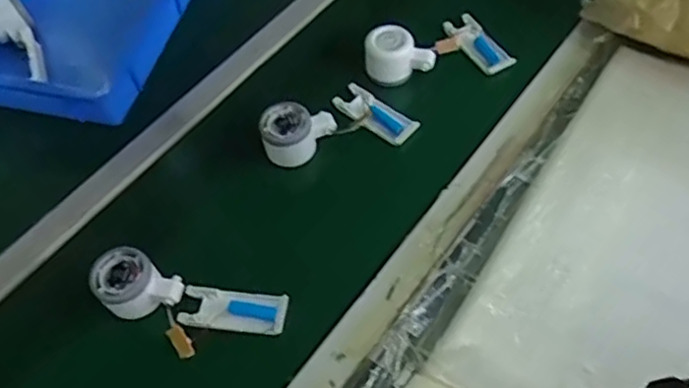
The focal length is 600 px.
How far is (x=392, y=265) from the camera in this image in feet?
2.02

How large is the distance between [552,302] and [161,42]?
579mm

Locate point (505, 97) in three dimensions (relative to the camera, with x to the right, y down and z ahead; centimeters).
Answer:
(19.7, -11.9, 73.3)

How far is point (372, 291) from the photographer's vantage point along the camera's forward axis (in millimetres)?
598

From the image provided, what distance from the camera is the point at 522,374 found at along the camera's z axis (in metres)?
0.54

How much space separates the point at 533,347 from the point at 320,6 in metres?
0.52

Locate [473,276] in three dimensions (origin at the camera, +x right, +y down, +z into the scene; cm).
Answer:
(13.0, 8.2, 59.9)

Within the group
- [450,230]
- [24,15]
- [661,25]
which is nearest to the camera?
[450,230]

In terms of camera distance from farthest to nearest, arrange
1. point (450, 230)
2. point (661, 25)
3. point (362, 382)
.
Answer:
point (661, 25) > point (450, 230) > point (362, 382)

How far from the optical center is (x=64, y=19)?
2.761ft

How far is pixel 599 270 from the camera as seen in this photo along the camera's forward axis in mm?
606

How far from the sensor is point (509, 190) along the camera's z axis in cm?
65.4

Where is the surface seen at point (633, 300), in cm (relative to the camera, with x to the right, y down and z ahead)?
(28.7, 10.6, 59.4)

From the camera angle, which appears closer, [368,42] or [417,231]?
[417,231]

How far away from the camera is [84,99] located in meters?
0.75

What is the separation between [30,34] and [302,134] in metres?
0.42

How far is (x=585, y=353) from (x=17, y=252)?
58.7 cm

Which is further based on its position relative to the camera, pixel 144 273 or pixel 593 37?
pixel 593 37

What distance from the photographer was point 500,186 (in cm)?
65.9

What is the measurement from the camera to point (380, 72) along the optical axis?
2.452ft

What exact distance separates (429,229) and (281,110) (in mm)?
214

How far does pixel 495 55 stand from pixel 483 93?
64 millimetres

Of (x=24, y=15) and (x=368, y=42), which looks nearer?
(x=368, y=42)
